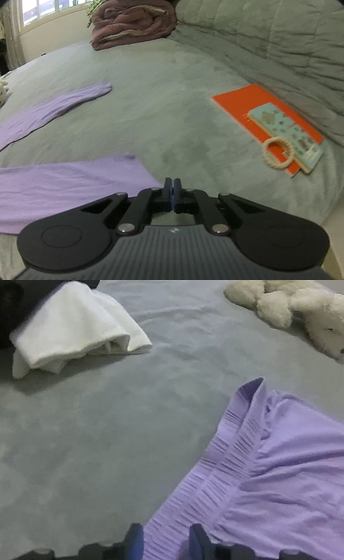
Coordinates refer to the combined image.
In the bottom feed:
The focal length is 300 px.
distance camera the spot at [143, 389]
Looking through the camera, the spot at [143, 389] is about 26.2cm away.
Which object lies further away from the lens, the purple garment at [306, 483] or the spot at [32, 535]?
Seen from the camera, of the purple garment at [306, 483] and the spot at [32, 535] the further one is the purple garment at [306, 483].
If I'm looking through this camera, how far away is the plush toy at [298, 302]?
The camera sees the plush toy at [298, 302] at a depth of 46.1cm.
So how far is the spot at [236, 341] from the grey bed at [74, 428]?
From the spot at [236, 341] to the grey bed at [74, 428] it is 26.0cm.
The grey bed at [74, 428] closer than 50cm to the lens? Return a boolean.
True
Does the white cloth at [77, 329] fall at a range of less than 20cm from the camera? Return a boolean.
False
